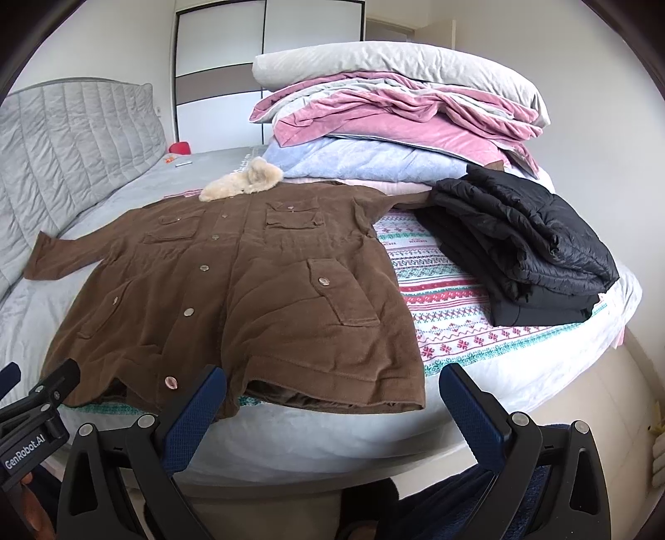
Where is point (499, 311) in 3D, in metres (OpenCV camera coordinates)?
(0.239, 0.032, 0.317)

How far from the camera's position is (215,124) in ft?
5.830

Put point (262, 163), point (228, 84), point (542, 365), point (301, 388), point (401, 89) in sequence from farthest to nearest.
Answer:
point (228, 84) → point (262, 163) → point (401, 89) → point (542, 365) → point (301, 388)

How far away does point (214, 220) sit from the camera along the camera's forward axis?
1.718 ft

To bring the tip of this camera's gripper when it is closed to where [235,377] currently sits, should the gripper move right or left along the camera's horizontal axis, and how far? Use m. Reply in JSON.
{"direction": "left", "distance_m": 0.091}

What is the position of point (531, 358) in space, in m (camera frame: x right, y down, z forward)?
(0.297, 0.104, 0.294)

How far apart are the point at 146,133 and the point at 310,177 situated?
128.0 cm

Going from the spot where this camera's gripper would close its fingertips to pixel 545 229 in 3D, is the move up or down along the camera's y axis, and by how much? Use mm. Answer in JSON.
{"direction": "up", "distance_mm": 111}

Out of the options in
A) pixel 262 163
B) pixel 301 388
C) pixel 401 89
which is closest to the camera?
pixel 301 388

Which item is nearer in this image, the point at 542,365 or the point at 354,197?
the point at 542,365

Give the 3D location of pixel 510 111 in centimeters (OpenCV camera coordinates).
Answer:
(49.1, -49.6, 45.9)

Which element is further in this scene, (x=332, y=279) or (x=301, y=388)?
(x=332, y=279)

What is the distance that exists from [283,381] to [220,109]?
2.446 metres

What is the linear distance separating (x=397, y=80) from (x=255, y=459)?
83.3cm

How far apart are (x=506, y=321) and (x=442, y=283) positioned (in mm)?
128

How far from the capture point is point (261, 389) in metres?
0.223

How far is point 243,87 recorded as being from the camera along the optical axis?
1.634 meters

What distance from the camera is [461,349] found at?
298 mm

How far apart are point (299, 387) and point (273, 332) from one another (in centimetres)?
6.9

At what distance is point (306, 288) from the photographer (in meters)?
0.330

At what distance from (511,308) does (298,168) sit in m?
0.657

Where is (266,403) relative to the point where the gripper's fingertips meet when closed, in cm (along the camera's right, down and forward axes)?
(-6.7, 7.3, 9.6)

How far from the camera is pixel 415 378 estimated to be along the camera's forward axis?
0.793 ft

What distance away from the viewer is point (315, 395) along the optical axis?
0.685 feet

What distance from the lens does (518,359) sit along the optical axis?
0.289 m

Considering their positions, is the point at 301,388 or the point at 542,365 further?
the point at 542,365

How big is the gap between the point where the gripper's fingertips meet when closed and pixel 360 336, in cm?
15.2
